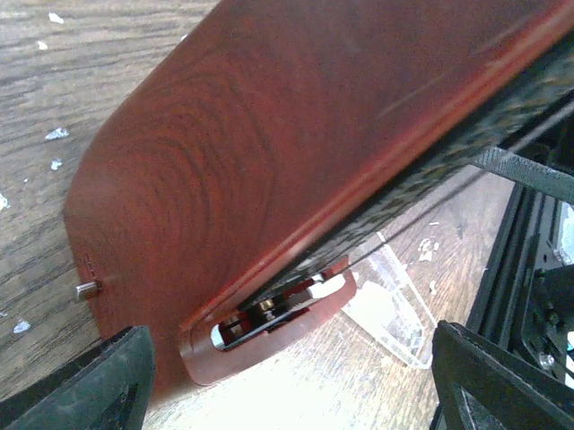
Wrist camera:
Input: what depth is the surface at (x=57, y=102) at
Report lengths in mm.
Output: 175 mm.
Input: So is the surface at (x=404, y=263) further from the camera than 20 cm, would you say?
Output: Yes.
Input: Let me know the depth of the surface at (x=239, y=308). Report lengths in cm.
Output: 9.9 cm.
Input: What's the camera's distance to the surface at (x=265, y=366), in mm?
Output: 183 mm.
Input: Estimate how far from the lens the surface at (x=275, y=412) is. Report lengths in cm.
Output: 17.6 cm.
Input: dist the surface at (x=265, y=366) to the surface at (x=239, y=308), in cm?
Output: 9.9 cm.
